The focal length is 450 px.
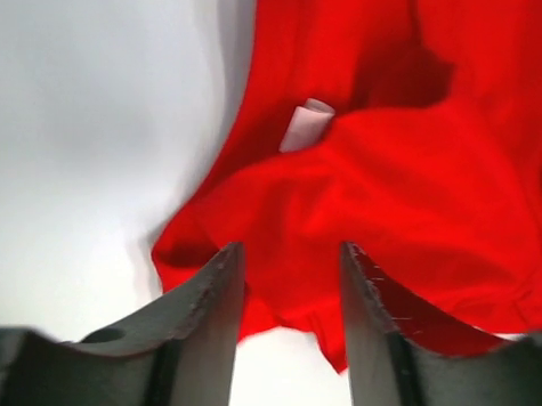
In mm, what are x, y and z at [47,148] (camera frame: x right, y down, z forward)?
(-81, -20, 166)

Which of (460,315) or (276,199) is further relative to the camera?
(460,315)

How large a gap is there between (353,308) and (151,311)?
50mm

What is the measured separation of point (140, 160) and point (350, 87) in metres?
0.089

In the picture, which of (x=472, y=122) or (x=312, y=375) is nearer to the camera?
(x=472, y=122)

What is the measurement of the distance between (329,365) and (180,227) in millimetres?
136

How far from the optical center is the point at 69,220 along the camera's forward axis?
0.179m

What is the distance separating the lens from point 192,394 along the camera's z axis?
0.249 ft

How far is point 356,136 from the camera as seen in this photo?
181 mm

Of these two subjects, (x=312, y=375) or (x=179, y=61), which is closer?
(x=179, y=61)

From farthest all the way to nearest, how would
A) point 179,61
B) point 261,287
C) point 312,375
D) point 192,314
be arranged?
point 312,375 → point 261,287 → point 179,61 → point 192,314

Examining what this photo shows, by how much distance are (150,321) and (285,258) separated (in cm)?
11.9

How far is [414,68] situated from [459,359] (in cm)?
16.8

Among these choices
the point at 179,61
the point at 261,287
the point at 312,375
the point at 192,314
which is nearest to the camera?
the point at 192,314

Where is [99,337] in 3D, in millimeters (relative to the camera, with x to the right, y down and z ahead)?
(-28, 22, 75)

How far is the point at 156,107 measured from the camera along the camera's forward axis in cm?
17.1

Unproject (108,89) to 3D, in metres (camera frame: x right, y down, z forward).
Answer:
(-0.058, -0.041, 0.163)

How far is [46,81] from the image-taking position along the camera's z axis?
0.513 feet

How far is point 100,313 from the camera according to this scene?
7.93 inches

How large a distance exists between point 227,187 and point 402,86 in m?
0.086

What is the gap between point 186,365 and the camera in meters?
0.071

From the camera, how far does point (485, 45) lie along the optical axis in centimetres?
20.2

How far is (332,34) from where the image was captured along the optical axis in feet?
0.515
